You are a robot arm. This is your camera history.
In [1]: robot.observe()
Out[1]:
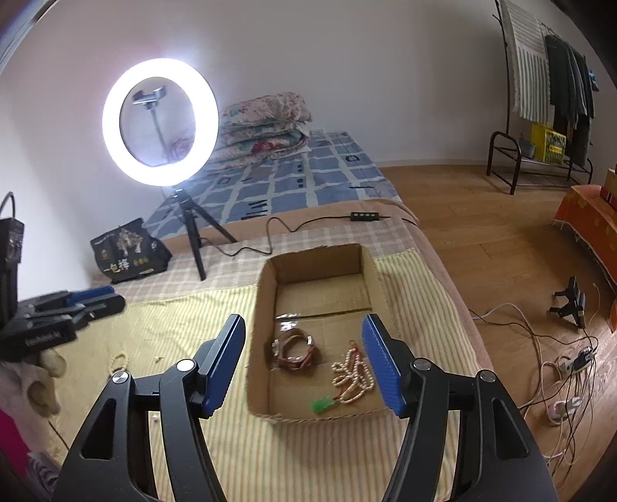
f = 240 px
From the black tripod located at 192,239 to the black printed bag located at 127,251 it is 22.4 cm.
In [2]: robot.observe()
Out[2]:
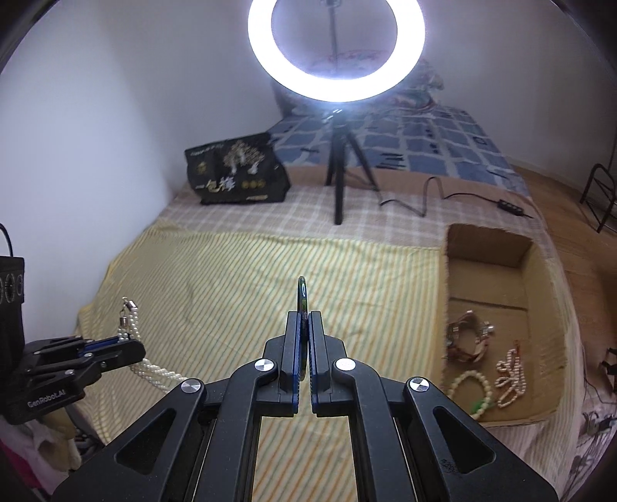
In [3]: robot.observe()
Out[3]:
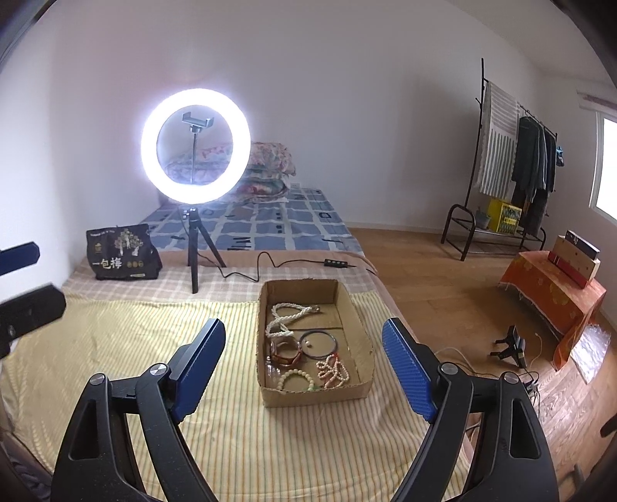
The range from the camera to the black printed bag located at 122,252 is 51.2 cm.
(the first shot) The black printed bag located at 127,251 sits 50.0 cm from the camera.
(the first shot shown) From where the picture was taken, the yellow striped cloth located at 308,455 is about 20.8 cm away.
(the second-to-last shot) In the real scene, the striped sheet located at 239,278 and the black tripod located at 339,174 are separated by 24.5 cm, point to point.
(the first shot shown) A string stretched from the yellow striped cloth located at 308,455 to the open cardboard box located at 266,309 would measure 22.1 cm.
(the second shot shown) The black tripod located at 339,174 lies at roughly 39.6 cm from the camera.
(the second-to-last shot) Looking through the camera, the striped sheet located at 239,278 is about 36.9 cm away.
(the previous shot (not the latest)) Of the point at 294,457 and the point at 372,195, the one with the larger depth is the point at 372,195.
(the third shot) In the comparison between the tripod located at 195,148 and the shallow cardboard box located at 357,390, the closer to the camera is the shallow cardboard box.
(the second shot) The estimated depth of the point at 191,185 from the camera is 51.4 cm.
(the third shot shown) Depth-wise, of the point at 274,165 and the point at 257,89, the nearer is the point at 274,165.
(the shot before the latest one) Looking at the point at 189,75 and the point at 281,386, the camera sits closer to the point at 281,386.
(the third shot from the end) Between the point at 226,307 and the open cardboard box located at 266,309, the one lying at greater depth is the point at 226,307.
